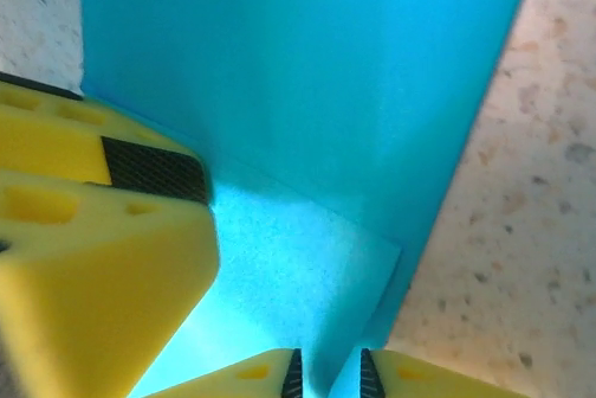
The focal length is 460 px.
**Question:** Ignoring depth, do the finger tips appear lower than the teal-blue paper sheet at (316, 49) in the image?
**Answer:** Yes.

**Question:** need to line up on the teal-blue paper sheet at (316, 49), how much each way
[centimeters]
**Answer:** I'd say 0.3 cm left and 5.9 cm up.

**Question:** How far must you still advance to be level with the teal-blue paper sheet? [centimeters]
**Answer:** 1.9 cm or so.

